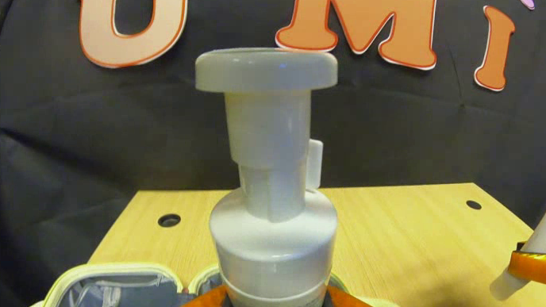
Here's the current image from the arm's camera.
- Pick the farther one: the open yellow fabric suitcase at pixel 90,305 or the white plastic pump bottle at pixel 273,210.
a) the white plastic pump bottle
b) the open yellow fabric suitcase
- b) the open yellow fabric suitcase
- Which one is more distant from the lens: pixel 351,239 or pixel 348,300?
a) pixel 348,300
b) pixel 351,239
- b) pixel 351,239
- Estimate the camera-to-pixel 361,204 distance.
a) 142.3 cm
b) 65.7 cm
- b) 65.7 cm
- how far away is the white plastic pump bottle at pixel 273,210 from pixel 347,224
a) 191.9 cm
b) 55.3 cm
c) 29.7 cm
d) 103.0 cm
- b) 55.3 cm
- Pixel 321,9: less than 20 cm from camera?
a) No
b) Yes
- a) No
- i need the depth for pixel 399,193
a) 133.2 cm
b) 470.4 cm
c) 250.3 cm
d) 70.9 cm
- d) 70.9 cm
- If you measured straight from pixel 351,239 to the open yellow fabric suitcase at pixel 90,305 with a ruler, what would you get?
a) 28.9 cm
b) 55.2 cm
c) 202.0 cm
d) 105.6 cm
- b) 55.2 cm
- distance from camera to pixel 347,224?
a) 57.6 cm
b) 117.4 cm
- a) 57.6 cm
